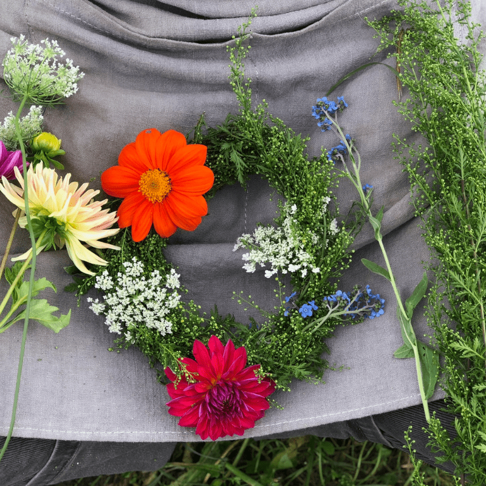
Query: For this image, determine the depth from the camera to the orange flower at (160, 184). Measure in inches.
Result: about 19.4 inches
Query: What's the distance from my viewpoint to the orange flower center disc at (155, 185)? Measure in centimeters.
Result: about 49.3 centimeters
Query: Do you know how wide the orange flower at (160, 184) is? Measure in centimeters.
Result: about 7.8 centimeters
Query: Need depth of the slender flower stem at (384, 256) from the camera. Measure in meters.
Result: about 0.492 meters
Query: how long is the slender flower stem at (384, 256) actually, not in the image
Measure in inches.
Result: about 8.7 inches
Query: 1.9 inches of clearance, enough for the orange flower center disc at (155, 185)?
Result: yes
